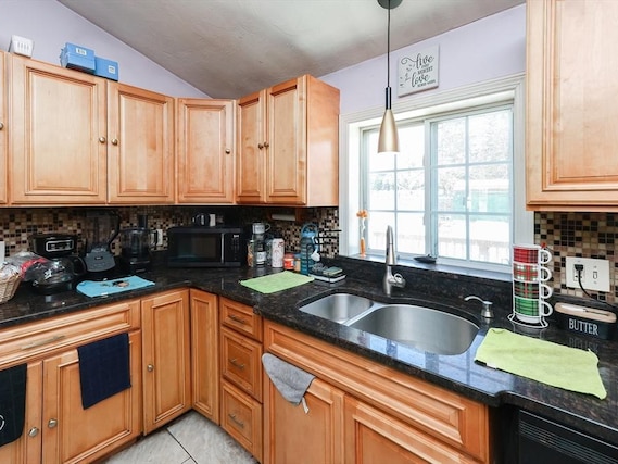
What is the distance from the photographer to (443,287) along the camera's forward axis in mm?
1504

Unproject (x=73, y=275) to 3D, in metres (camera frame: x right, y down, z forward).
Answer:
(-1.28, 0.24, 1.70)

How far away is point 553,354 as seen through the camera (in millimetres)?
907

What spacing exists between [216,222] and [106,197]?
81cm

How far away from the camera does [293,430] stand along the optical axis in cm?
130

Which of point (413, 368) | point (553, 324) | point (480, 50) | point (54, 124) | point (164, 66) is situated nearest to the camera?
point (413, 368)

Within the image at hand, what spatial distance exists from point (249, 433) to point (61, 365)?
94cm

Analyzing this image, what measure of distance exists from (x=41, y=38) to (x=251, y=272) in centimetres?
185

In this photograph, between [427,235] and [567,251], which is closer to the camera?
[567,251]

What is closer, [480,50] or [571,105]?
[571,105]

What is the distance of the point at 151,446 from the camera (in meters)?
1.72

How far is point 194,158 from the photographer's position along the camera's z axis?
7.14 feet

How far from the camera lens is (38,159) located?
1.63 m

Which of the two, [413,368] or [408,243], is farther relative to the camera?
[408,243]

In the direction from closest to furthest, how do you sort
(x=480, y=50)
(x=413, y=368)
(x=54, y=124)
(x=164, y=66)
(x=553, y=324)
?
1. (x=413, y=368)
2. (x=553, y=324)
3. (x=480, y=50)
4. (x=54, y=124)
5. (x=164, y=66)

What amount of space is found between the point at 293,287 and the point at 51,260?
4.34ft

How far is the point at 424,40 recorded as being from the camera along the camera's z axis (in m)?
1.58

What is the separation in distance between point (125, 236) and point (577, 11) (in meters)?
2.45

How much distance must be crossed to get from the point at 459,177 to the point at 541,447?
127 cm

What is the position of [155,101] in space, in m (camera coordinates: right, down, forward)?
(-1.00, -0.86, 2.02)

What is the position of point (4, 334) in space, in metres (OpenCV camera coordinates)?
(-1.24, 0.42, 1.29)

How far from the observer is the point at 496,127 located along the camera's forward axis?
1.51m

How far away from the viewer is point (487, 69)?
139cm
